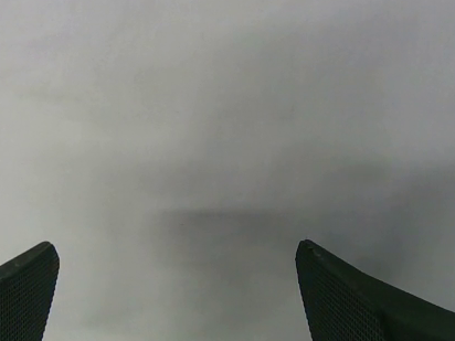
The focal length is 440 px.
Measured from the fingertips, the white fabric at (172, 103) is 6cm away.
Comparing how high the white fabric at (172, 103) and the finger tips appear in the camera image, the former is higher.
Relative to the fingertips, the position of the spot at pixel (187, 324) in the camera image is lower.
